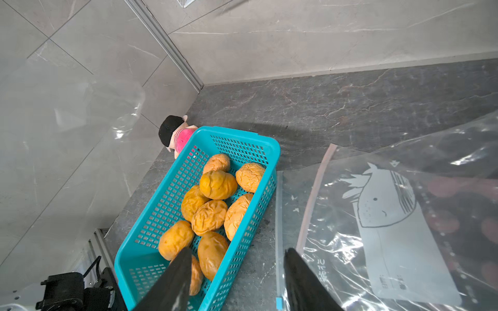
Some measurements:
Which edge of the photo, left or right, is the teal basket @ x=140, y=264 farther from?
Right.

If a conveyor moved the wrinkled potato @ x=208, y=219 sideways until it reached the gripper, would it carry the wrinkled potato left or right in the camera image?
Right.

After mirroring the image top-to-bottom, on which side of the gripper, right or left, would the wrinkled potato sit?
Left.

